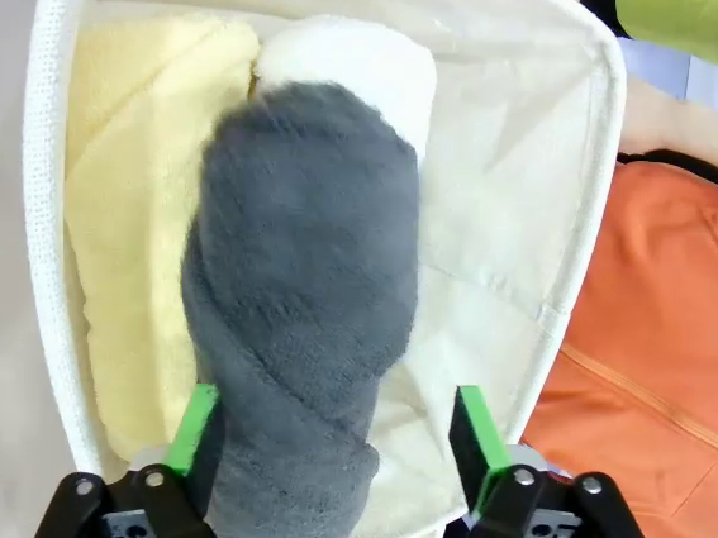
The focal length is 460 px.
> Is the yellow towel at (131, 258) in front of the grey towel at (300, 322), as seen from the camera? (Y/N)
N
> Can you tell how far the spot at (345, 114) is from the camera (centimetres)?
About 12.9 cm from the camera.
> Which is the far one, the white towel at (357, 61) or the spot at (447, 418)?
Looks like the spot at (447, 418).
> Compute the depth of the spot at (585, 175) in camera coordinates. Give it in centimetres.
Estimated at 20.2 cm.
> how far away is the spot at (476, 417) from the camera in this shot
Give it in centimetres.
Looks like 12.4 cm.
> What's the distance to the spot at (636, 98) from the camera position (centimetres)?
Approximately 40.5 cm.
